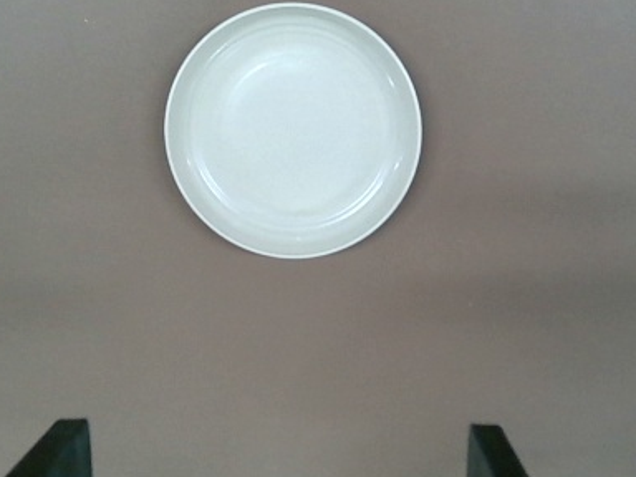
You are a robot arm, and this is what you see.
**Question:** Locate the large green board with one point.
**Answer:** no large green board in view

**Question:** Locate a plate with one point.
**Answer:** (x=292, y=130)

